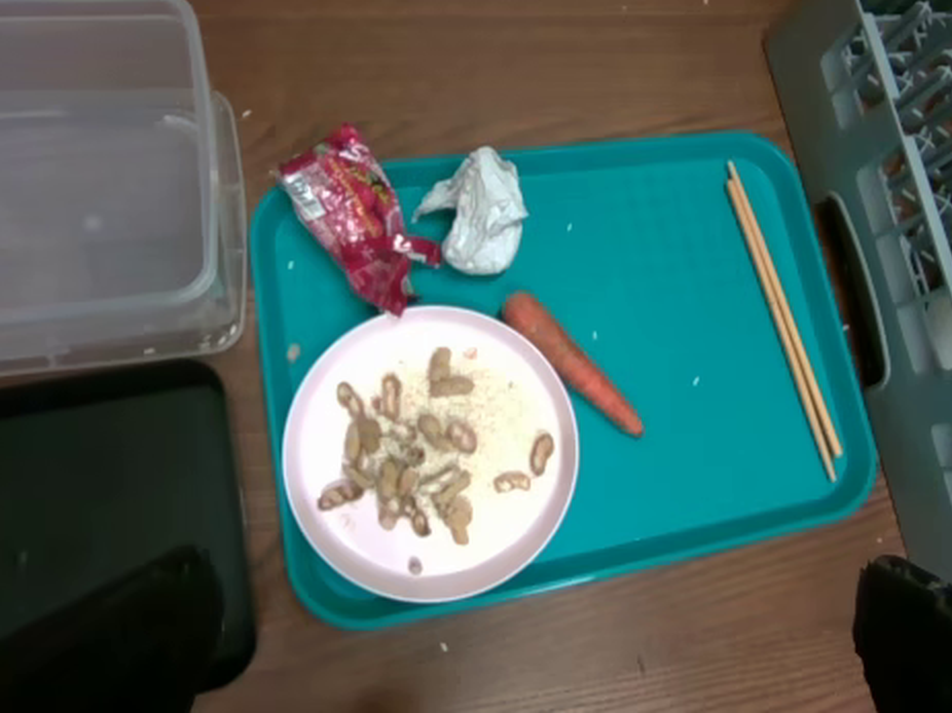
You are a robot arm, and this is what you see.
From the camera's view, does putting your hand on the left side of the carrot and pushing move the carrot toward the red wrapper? no
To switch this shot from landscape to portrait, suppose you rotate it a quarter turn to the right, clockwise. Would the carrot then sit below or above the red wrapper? below
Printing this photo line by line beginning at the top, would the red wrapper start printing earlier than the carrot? yes
